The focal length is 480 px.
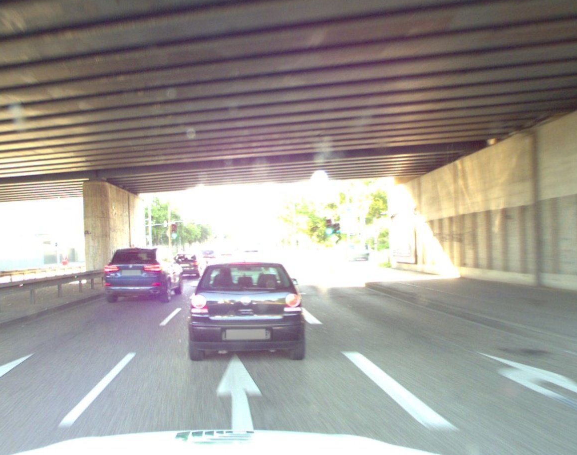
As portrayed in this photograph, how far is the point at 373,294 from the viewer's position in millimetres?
16694

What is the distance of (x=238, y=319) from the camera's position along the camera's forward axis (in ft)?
19.9

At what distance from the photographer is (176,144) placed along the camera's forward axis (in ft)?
53.5

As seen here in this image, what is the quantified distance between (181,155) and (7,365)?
13.0m

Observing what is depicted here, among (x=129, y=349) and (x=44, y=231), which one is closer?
(x=129, y=349)

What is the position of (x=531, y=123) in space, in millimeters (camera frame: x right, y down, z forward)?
(7278, -3126, 16592)

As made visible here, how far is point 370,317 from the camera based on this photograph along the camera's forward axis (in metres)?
11.1

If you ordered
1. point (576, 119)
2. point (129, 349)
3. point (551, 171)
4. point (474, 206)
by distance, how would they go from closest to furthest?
point (129, 349) < point (576, 119) < point (551, 171) < point (474, 206)

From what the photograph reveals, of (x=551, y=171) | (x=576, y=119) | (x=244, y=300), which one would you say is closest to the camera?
(x=244, y=300)

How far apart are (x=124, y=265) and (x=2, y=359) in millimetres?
7045

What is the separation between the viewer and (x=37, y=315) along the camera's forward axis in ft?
35.2

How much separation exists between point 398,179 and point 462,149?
8.31 meters

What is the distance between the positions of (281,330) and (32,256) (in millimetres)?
56830

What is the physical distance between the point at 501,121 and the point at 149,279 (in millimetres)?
11782

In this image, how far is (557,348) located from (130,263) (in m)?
10.2

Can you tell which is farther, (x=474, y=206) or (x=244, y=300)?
(x=474, y=206)

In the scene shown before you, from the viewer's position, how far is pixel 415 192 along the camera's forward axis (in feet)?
83.8

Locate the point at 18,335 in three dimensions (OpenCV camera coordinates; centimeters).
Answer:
(-510, 201, 834)

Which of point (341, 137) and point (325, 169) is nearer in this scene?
point (341, 137)

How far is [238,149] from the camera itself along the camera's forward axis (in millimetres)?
17994

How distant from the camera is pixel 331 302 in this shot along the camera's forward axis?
14.1 m

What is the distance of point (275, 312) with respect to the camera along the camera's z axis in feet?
20.3

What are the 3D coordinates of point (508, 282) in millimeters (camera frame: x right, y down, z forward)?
(6704, 1740, 16520)
